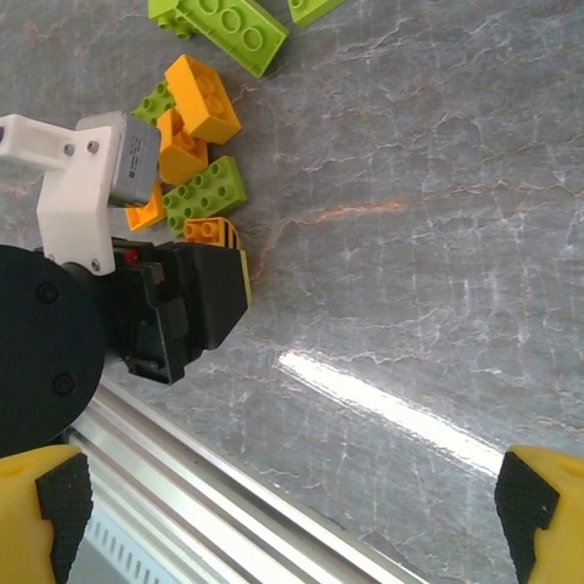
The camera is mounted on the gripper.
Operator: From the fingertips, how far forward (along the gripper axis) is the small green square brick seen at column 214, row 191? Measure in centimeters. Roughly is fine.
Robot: 24cm along the approach axis.
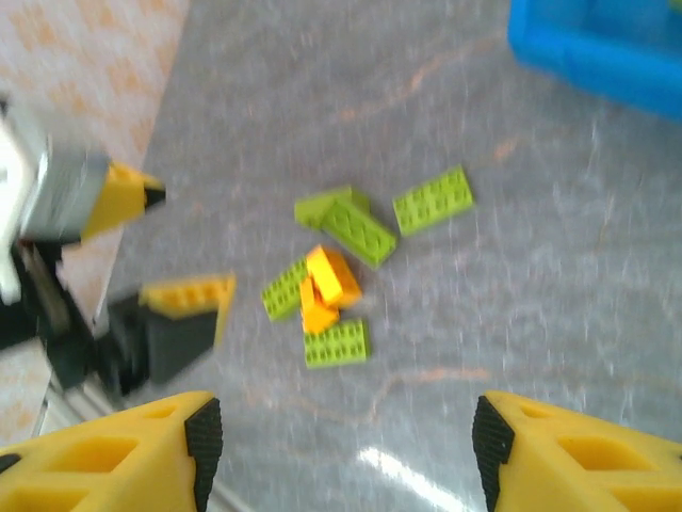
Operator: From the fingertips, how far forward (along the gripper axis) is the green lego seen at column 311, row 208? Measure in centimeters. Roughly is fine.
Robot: 29cm along the approach axis.
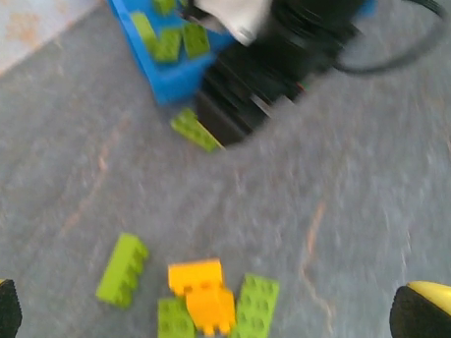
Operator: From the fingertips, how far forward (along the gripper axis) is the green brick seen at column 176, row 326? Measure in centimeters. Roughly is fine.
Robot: 17cm along the approach axis.
